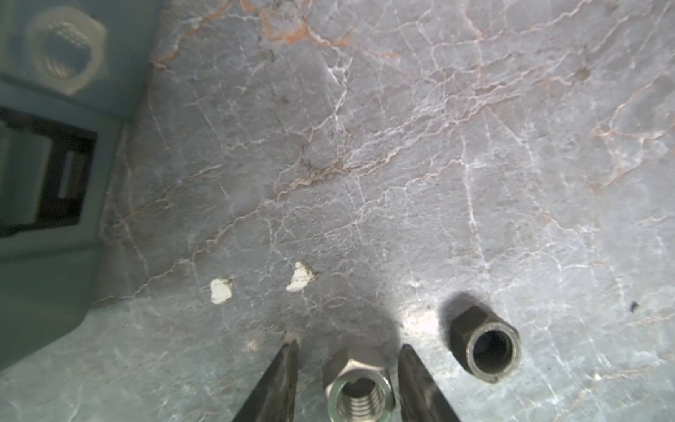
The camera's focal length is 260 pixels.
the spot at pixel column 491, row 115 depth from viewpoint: 3.9 inches
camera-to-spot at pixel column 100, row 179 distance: 3.3 inches
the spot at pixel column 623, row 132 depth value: 4.0 inches
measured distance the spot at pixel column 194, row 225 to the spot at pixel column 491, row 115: 4.7 inches
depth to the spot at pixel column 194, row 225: 3.8 inches
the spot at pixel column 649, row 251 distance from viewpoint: 4.0 inches
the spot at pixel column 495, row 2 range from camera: 3.8 inches
